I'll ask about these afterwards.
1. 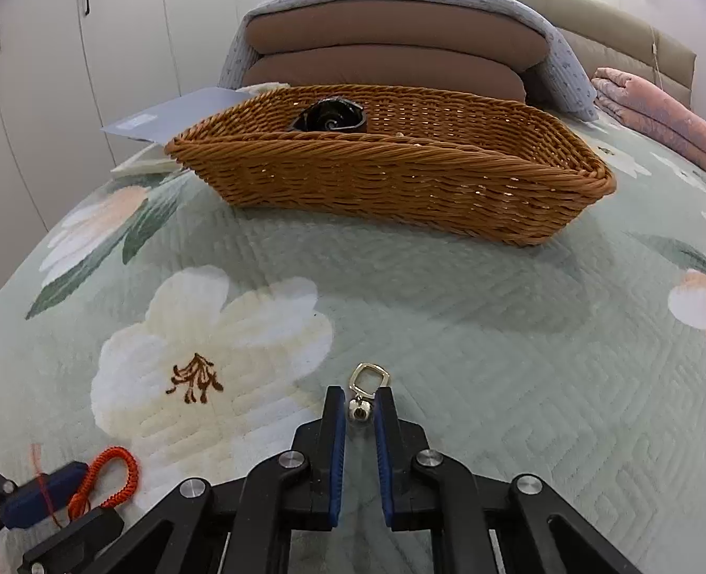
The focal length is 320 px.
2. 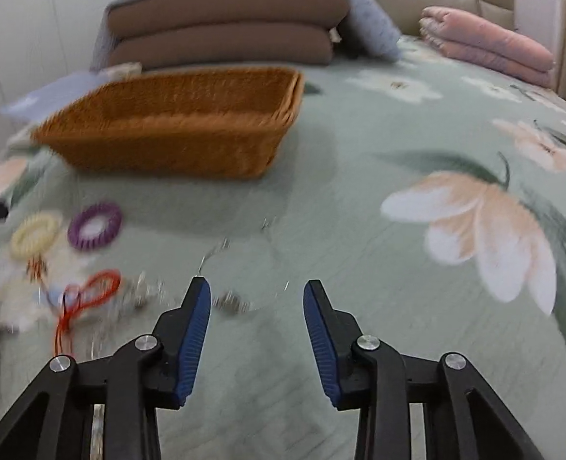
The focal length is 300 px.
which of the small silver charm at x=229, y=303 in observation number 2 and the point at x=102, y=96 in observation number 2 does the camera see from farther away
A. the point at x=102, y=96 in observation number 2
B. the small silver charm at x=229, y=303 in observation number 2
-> A.
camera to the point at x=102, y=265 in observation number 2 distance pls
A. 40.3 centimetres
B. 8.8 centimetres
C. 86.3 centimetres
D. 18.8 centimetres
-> D.
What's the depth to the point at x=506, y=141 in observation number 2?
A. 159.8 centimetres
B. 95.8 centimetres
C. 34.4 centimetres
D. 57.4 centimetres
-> C.
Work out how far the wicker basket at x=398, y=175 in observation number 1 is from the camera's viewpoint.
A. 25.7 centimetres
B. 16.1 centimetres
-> B.
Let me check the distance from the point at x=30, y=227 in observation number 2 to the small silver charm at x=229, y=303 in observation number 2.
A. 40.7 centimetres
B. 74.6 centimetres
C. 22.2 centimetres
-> C.
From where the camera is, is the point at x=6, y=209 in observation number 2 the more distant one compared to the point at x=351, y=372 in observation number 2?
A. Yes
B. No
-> A.
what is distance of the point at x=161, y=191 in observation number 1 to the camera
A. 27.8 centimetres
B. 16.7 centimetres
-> A.
